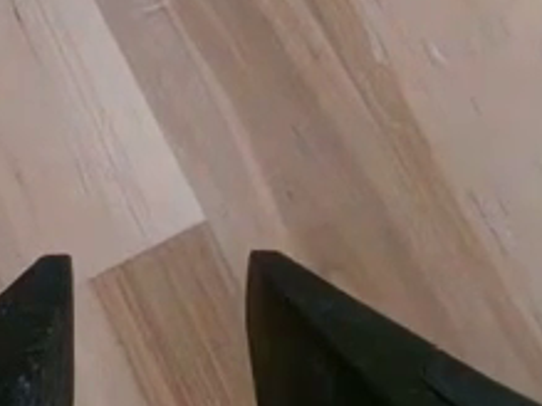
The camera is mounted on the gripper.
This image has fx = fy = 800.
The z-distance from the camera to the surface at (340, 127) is 19.1 centimeters.
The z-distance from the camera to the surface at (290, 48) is 19.3 centimeters.
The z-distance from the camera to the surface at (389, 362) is 7.9 centimeters.
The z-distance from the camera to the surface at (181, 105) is 19.3 centimeters.
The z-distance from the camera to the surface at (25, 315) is 8.1 centimeters.
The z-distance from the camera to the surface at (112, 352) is 18.9 centimeters.
